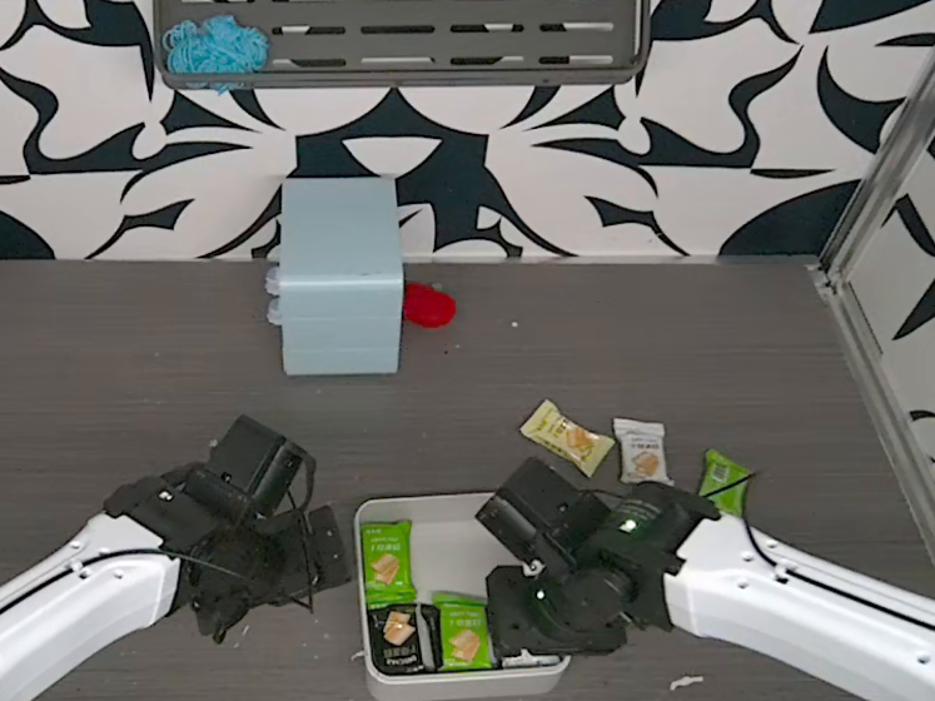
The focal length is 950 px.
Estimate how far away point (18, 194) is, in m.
1.183
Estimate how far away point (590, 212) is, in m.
1.212
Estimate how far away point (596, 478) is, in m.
1.021
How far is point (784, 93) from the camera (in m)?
1.084
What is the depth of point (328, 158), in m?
1.142
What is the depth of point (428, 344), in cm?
113.9
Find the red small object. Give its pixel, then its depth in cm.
(426, 307), 117.5 cm
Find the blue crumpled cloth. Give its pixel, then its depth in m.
(219, 51), 0.925 m
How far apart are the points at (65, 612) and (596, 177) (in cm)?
87.8
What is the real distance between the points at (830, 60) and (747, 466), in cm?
45.9
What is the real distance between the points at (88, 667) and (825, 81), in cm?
99.6
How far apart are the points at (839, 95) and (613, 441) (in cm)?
47.6
